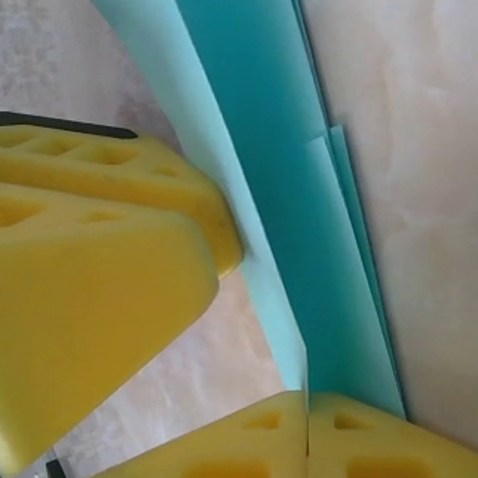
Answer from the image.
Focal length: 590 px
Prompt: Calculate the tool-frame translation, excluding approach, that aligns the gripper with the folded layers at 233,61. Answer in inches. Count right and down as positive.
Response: [-0.4, -2.1]

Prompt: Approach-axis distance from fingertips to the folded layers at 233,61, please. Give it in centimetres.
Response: 1.4

